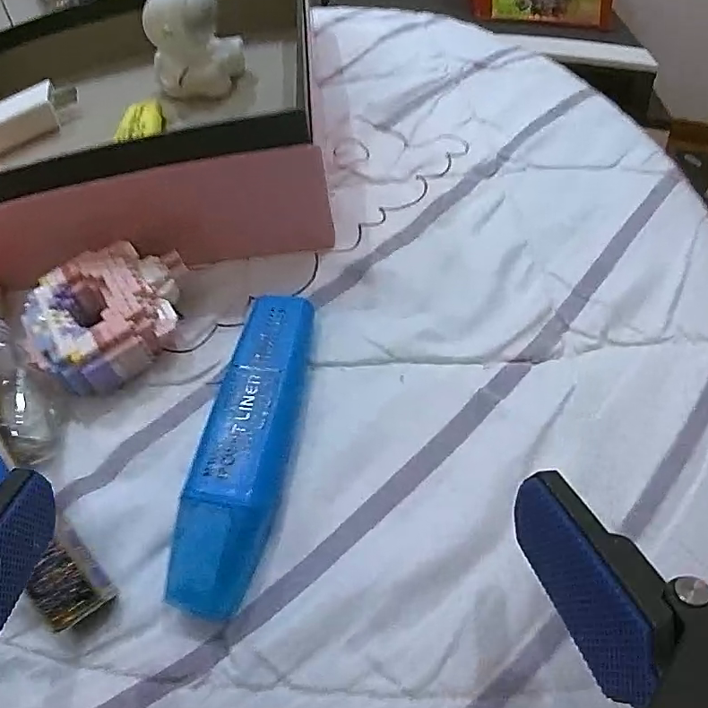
Q1. If you subtract the horizontal image position of the white charger at column 25, row 112 from that of the white figurine at column 187, row 42, measured from the left edge, is the result positive?
A1. yes

Q2. Sliding the long blue case at column 247, row 450 straight sideways out of the frame, which way is the shorter trip, left or right?
A2. left

Q3. Suppose this picture is shown in an ordinary, unmirrored preview. Does the white figurine at column 187, row 42 appear on the left or right side of the white charger at column 25, row 112?
A3. right

